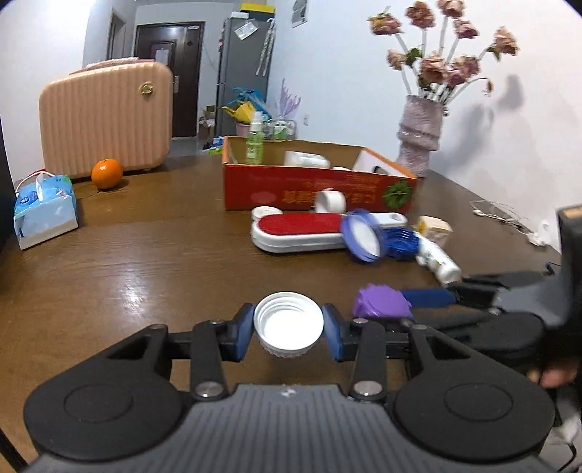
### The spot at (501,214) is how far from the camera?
59.6 cm

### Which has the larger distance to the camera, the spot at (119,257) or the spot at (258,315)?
the spot at (119,257)

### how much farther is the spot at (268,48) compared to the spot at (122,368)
243.2 cm

